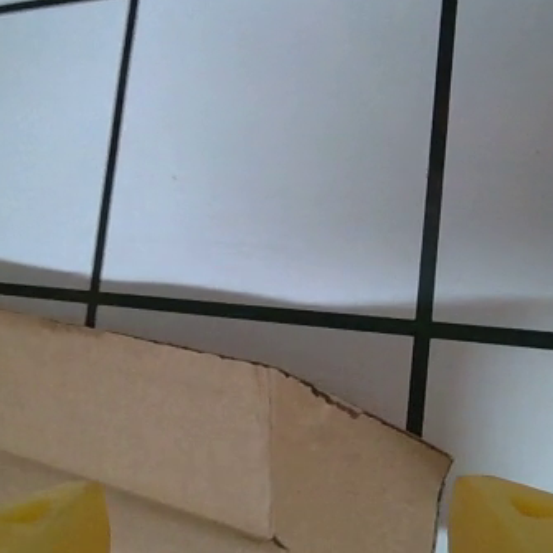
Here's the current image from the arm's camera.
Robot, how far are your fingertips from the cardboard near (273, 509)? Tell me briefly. I'd put it at 3.1in.
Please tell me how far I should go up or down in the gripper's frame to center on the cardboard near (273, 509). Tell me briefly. Move 2.2in down.
